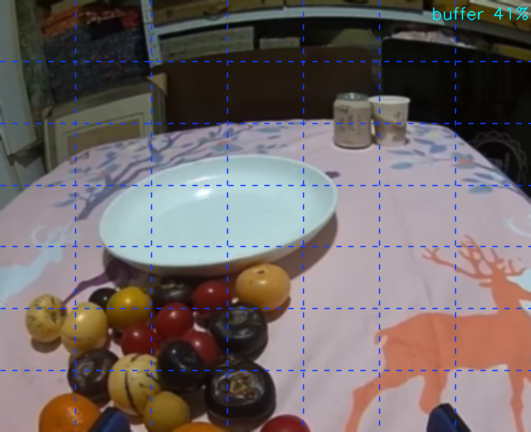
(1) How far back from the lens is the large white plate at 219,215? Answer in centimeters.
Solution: 42.2
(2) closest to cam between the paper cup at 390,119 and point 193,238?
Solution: point 193,238
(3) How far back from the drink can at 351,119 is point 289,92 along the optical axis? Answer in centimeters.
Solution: 83.3
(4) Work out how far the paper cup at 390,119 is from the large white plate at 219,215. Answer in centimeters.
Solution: 35.9
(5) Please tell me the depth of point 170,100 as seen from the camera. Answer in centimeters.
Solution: 149.3
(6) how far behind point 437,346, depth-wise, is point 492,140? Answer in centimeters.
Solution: 103.0
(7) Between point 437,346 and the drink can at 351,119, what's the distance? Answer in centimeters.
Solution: 44.7
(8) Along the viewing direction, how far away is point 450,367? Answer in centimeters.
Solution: 21.1
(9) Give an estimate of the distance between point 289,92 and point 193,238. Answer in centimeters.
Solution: 118.9
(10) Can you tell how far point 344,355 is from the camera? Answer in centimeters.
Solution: 23.4
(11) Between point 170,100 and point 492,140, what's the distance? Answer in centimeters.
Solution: 131.0
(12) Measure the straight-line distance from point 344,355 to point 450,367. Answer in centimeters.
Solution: 7.5
